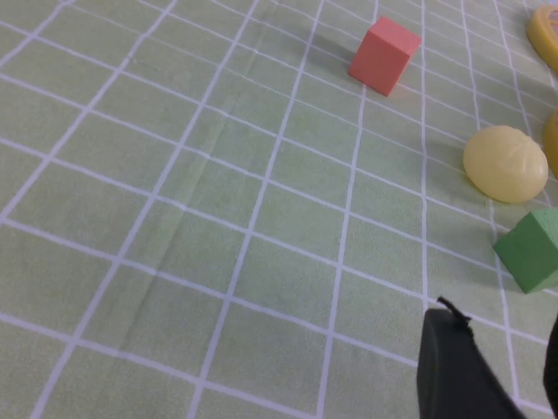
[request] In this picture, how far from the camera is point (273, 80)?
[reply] 13.6 inches
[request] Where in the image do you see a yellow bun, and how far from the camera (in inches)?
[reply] (505, 164), 12.7 inches
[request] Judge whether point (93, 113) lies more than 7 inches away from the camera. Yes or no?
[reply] yes
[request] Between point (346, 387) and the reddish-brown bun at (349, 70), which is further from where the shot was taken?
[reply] reddish-brown bun not visible
